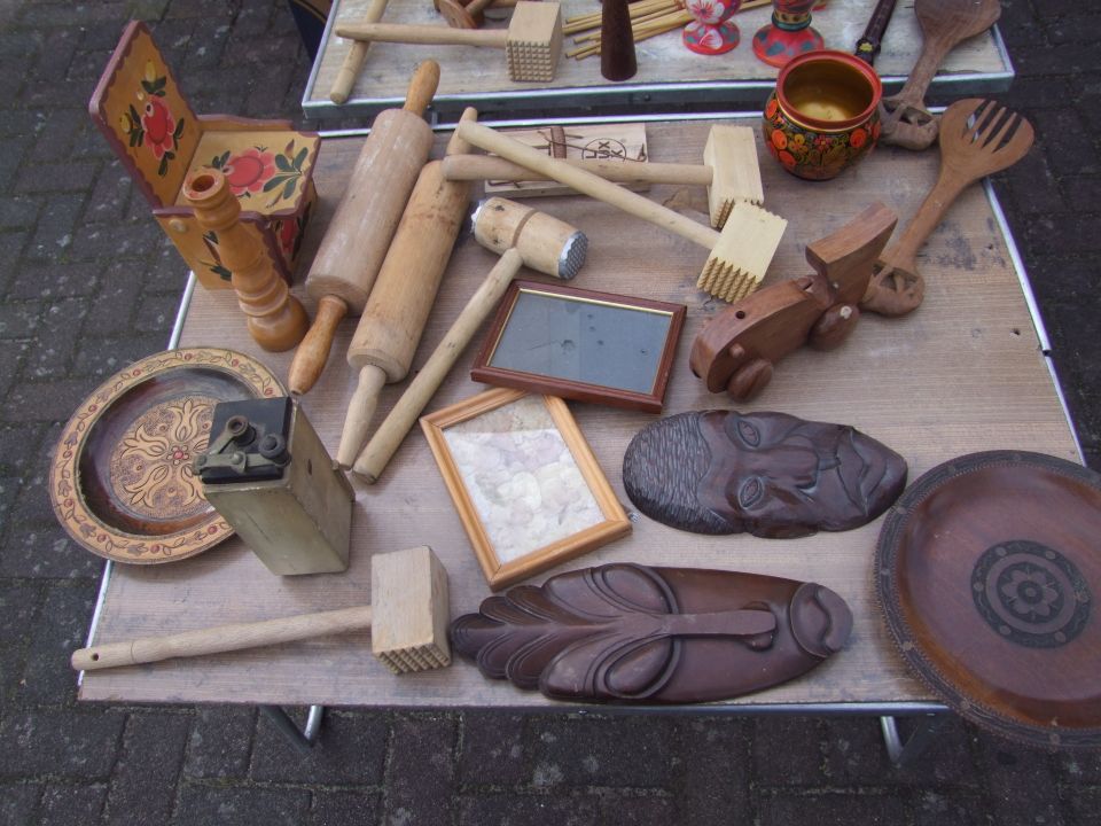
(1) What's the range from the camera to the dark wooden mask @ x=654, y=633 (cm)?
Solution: 90.6 cm
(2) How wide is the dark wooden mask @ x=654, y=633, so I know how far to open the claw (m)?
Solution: 0.106 m
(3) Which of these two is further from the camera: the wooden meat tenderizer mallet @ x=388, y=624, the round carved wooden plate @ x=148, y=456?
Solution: the round carved wooden plate
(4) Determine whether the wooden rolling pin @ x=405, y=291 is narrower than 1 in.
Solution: no
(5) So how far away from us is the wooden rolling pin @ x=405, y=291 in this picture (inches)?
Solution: 42.0 in
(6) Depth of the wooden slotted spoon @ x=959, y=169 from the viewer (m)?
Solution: 1.139 m
